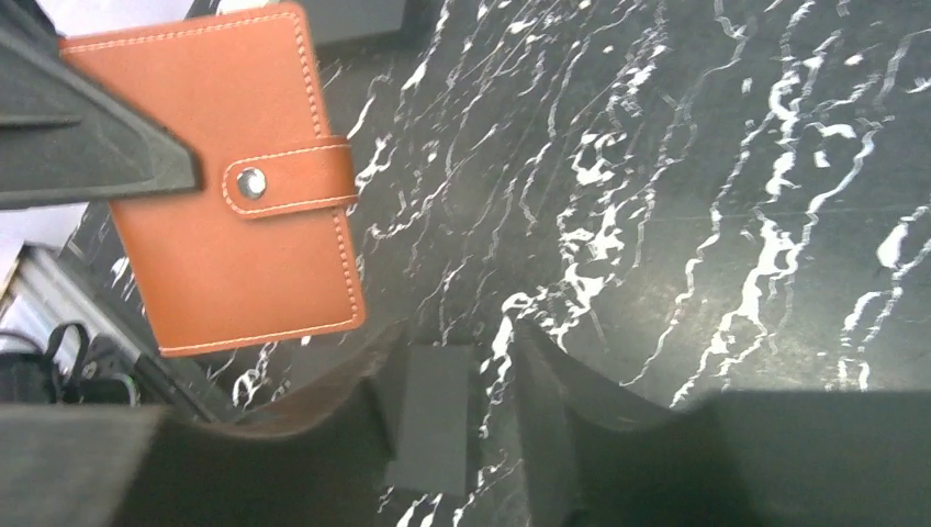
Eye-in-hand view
How far forward must the end effector still travel before its fingertips draw even with the wallet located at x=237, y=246?
That'd be 2.4 centimeters.
Are you pointing at the wallet closely enough that the miss is under 3 centimeters? (Y/N)
N
